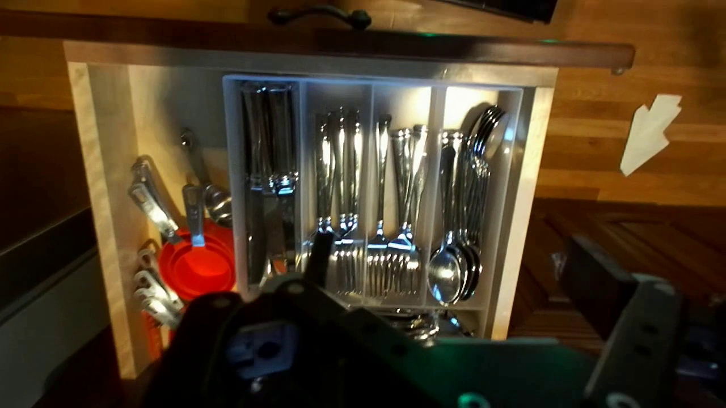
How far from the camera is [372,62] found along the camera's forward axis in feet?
1.268

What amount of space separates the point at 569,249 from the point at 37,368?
22.82 inches

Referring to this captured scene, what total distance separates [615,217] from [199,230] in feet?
3.600

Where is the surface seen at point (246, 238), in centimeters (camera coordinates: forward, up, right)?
(47.3, -3.8, -13.5)

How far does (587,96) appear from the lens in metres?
1.153

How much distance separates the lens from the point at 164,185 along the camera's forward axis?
47.0 centimetres

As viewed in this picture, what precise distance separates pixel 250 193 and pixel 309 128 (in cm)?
9.6

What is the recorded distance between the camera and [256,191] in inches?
17.98

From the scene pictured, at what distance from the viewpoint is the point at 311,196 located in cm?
46.5

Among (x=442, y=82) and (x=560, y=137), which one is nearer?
(x=442, y=82)

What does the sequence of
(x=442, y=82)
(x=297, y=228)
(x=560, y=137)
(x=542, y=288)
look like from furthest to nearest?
(x=560, y=137) > (x=542, y=288) > (x=297, y=228) > (x=442, y=82)

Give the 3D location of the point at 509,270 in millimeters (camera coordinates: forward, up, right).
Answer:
(432, -67, 150)

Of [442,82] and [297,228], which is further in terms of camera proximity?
[297,228]

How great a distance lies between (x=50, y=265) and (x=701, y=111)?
1500mm

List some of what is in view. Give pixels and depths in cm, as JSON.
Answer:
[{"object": "spoons", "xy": [446, 274], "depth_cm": 47.8}, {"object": "cutlery holder", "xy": [236, 169], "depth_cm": 44.3}]

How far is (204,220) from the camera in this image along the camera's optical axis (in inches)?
18.34

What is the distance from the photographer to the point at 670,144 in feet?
3.897

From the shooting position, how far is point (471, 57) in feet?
1.269
